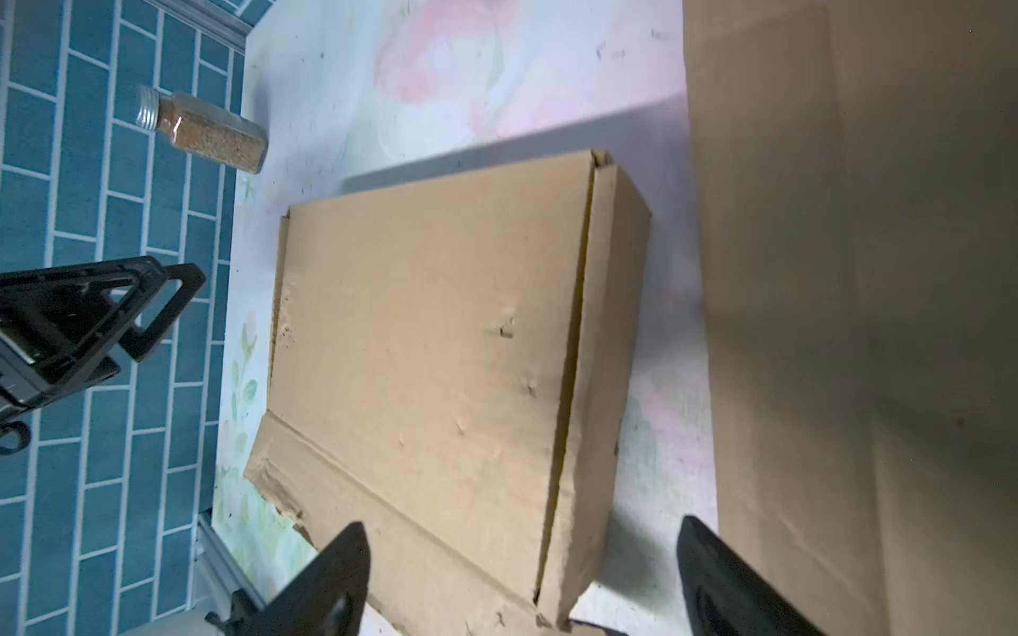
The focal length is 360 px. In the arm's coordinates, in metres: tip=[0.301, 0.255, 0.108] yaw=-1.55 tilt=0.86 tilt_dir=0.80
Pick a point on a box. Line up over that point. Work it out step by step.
Box: at (457, 308)
Spot straight below the gripper: (640, 465)
Gap right in the picture ~ -0.062 m
Gap up in the picture ~ 0.067 m
Picture right, in the arm's axes = (cos(yaw), sin(yaw)) = (cos(-1.55), sin(-1.55)) = (0.021, -1.000)
Picture up, in the arm's axes = (-sin(yaw), cos(yaw)) = (1.000, 0.021)
Move = gap right * picture right + gap up * picture up = -0.062 * (0.021, -1.000) + 0.067 * (1.000, 0.021) = (0.066, 0.063) m
Goal = tip + move = (0.301, 0.255) + (0.066, 0.063) = (0.367, 0.318) m
Length of the move = sqrt(0.066**2 + 0.063**2) = 0.091 m
Lined up before the move (within 0.02 m)? 0.091 >= 0.02, so no
